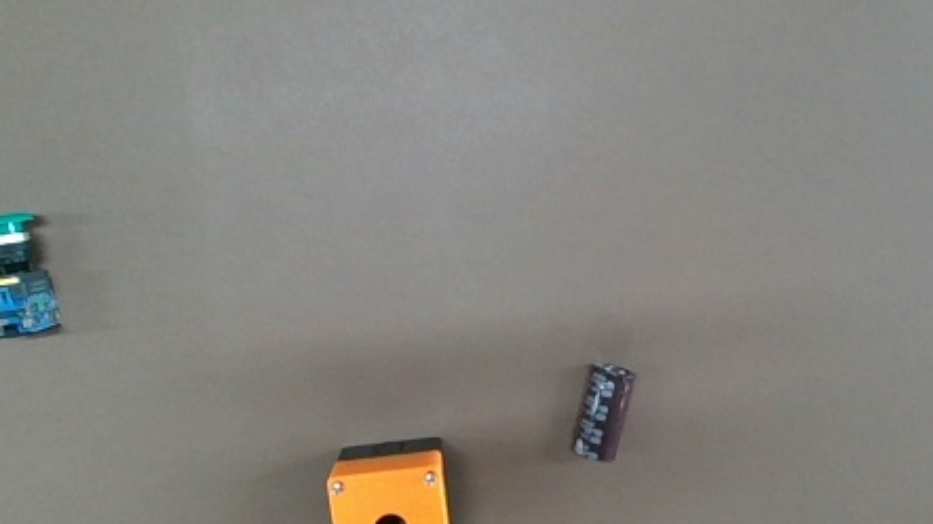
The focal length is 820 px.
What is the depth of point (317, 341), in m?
0.560
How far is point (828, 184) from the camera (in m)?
0.555
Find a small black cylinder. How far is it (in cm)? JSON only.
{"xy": [602, 410], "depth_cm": 54.7}
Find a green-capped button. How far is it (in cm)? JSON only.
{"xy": [7, 271], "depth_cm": 51.7}
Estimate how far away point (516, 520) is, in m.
0.585
